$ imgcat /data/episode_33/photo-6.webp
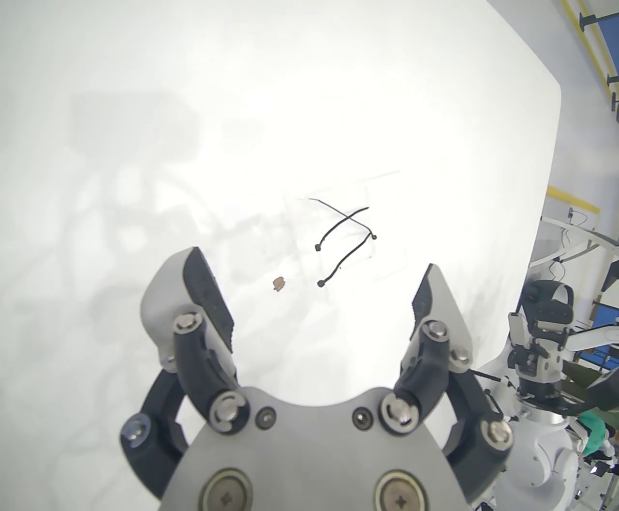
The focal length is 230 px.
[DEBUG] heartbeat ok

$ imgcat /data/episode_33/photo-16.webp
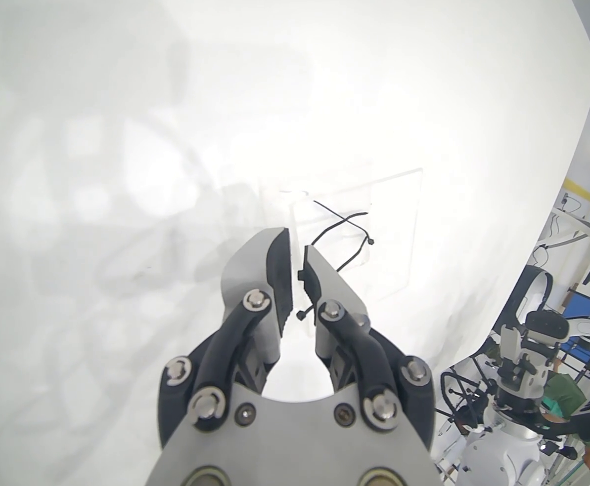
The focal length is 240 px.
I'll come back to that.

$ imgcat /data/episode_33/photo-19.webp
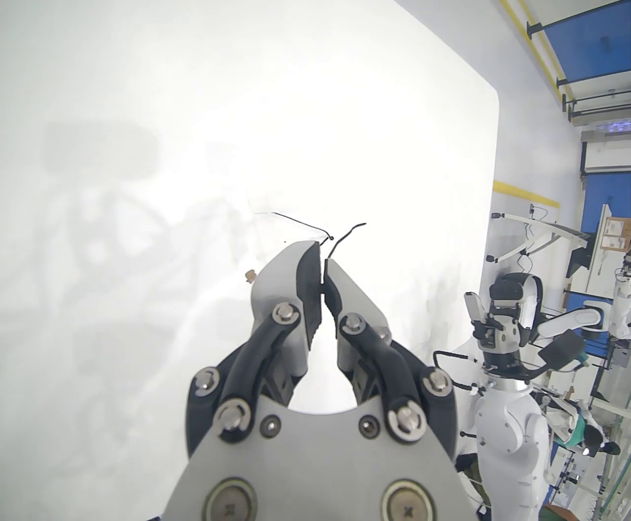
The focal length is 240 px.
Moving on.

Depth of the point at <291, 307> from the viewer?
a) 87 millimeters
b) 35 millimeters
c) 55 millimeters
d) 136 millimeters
a
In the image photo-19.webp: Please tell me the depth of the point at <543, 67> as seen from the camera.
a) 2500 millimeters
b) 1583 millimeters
a
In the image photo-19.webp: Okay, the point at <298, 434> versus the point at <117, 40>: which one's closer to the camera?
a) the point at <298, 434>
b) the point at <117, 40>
a
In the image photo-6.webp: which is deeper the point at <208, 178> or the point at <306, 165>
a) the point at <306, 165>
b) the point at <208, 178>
a
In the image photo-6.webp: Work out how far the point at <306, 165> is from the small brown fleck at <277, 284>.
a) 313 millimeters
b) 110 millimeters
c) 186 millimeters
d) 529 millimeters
b
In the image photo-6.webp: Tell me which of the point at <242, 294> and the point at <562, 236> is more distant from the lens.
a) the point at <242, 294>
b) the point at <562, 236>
b
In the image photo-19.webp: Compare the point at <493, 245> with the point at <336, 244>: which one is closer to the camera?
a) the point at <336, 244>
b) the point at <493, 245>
a
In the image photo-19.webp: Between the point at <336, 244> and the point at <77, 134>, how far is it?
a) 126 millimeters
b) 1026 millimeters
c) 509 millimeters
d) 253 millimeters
d
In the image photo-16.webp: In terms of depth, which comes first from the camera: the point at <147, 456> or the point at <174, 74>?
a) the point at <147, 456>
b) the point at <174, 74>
b
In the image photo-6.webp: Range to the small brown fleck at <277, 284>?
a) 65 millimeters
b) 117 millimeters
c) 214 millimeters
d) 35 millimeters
c
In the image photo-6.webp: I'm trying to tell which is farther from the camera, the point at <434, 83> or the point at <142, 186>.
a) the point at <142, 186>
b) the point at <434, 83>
b
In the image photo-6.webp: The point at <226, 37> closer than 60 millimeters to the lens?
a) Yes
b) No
b
